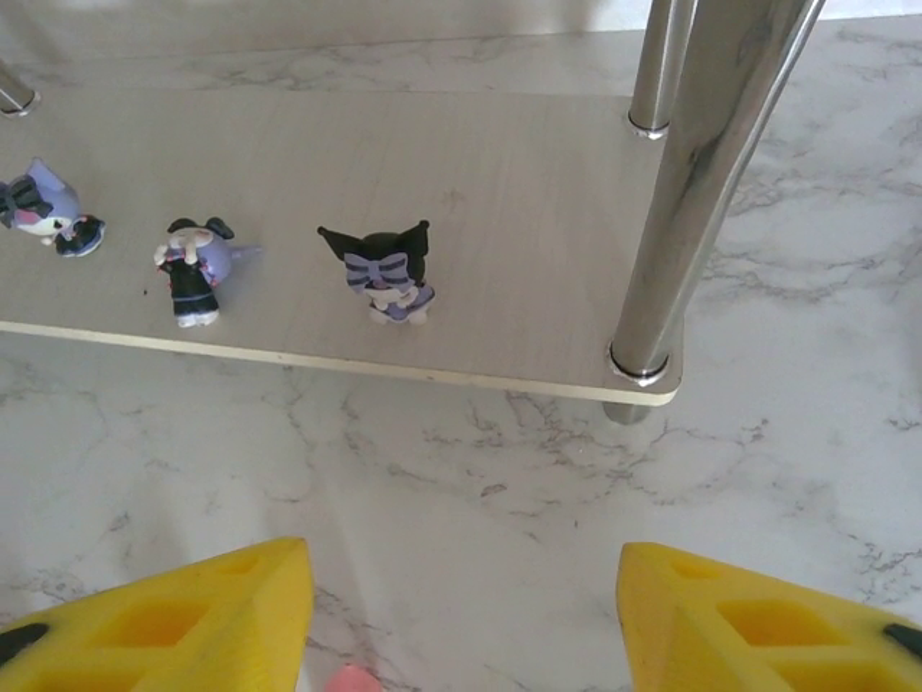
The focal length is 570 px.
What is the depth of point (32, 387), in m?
0.389
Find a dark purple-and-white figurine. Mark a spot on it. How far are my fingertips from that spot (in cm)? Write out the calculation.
Where the fingertips would meet: at (464, 569), depth ≈ 9.3 cm
Dark purple-and-white figurine: at (196, 255), depth ≈ 29.3 cm
Ahead = object depth - fingertip depth = 29.3 - 9.3 = 20.0 cm
Right of the fingertips ≈ -13.8 cm
Down from the fingertips ≈ -8.5 cm
Total distance = sqrt(ahead^2 + right^2 + down^2) = sqrt(20.0^2 + (-13.8)^2 + (-8.5)^2) = 25.7 cm
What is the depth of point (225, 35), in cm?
51.3
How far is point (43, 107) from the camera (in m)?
0.422
